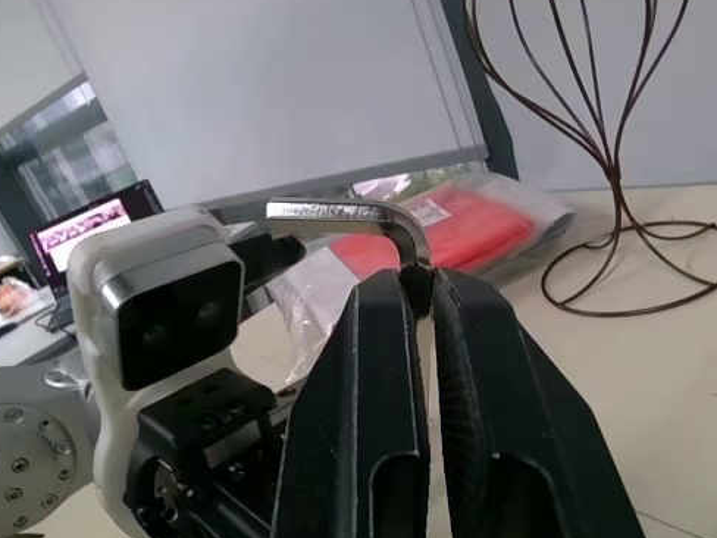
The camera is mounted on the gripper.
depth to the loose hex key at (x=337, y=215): 0.128 m
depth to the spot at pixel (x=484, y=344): 0.073 m
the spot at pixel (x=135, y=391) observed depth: 0.182 m
